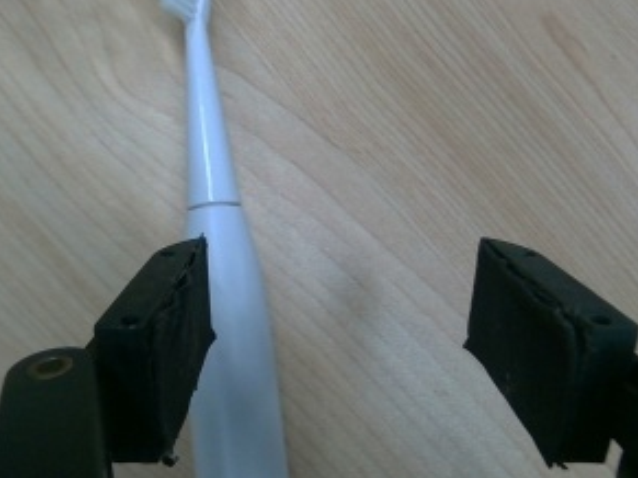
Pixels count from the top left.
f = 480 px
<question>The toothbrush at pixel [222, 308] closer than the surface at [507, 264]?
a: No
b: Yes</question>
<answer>a: No</answer>
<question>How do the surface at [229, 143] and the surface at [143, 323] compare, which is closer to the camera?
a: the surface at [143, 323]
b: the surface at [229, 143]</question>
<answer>a: the surface at [143, 323]</answer>
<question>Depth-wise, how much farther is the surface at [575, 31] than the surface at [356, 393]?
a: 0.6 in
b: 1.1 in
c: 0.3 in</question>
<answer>b: 1.1 in</answer>
